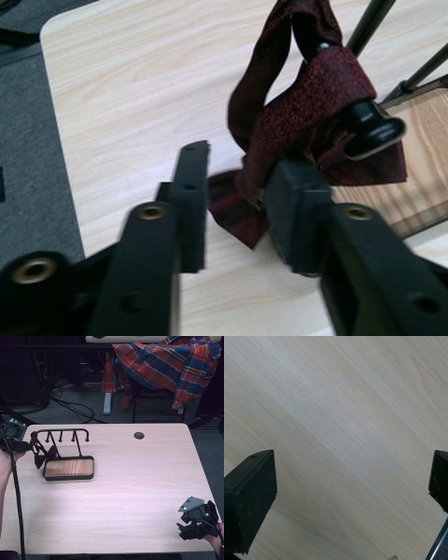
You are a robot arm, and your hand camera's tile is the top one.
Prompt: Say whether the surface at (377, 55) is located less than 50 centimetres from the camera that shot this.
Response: Yep

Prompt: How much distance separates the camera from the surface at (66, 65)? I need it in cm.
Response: 30.7 centimetres

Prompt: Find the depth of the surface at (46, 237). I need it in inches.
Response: 34.7 inches

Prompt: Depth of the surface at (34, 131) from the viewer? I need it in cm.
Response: 99.1 centimetres

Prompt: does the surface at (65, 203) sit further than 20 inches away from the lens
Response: Yep

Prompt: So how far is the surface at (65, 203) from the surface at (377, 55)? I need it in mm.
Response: 905 millimetres

